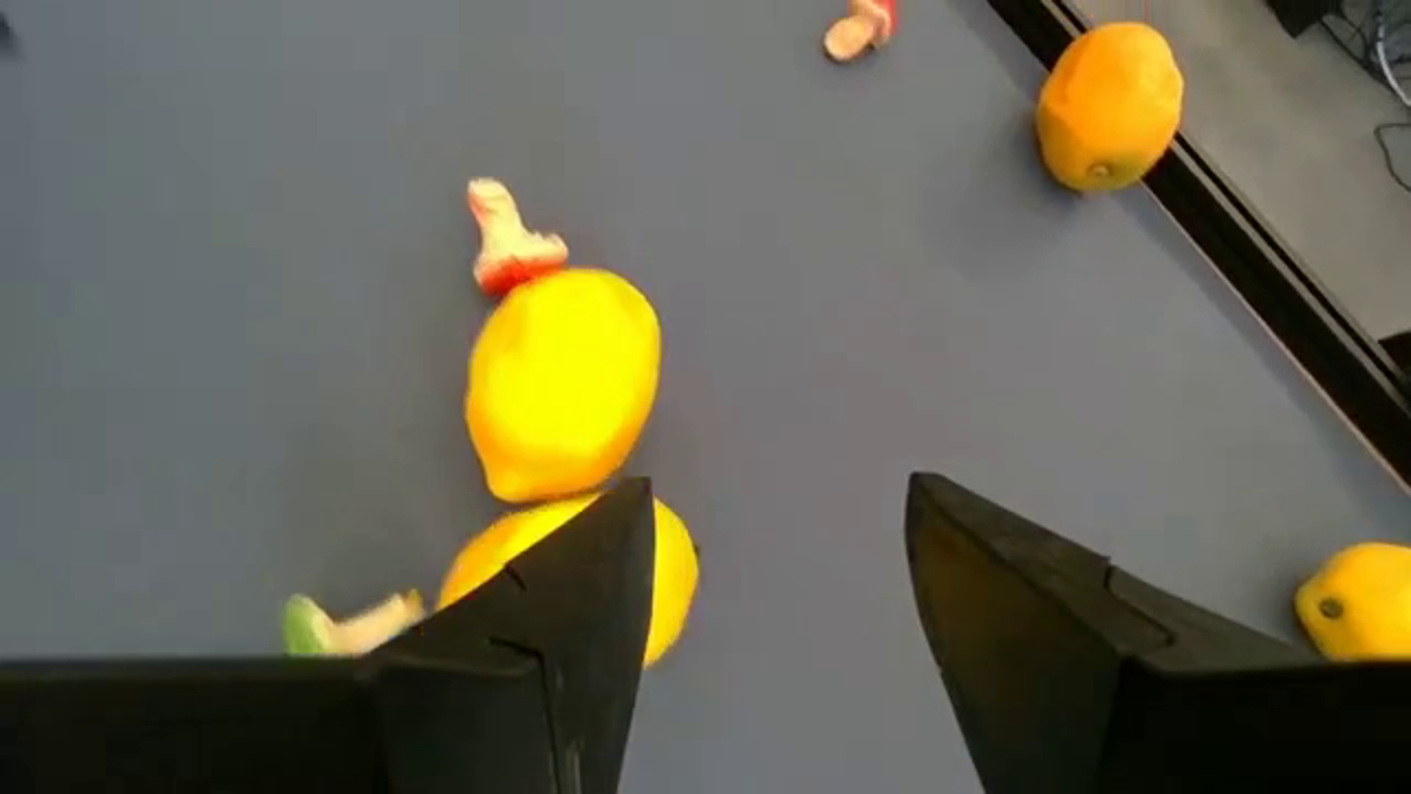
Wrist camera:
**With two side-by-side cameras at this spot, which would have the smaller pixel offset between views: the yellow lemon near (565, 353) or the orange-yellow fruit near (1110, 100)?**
The orange-yellow fruit

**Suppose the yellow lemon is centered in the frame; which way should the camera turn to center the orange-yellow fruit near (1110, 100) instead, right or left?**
Right

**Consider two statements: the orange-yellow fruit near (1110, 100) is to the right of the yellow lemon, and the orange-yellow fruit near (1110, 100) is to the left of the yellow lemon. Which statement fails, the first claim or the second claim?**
The second claim

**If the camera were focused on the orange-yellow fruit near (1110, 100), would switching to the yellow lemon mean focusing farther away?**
No

